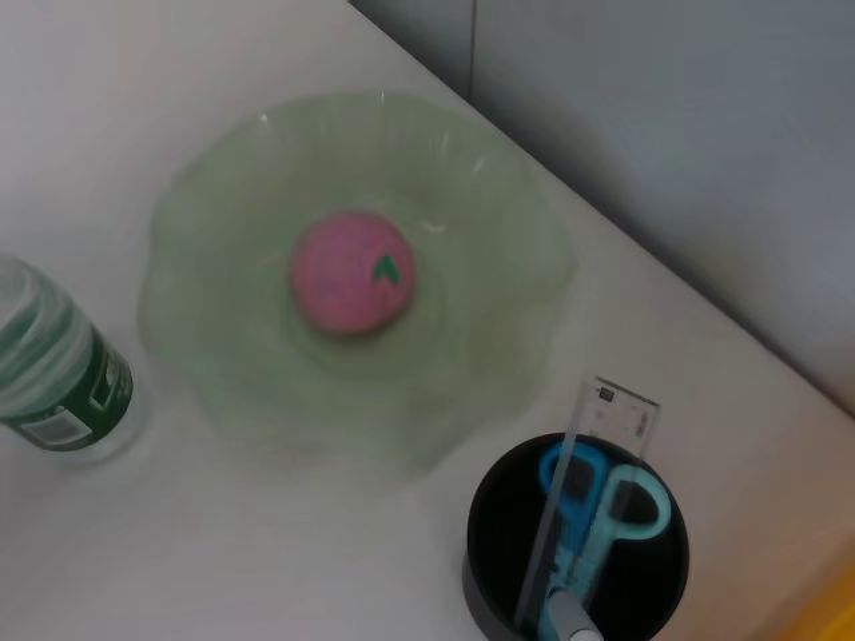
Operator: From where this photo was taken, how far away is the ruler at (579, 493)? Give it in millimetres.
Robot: ~318mm
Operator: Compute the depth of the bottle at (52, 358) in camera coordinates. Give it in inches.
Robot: ~13.2in
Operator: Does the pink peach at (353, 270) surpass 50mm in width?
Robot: yes
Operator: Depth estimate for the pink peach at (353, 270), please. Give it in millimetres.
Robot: ~408mm
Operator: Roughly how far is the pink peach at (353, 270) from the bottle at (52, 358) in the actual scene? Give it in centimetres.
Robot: ~14.2cm
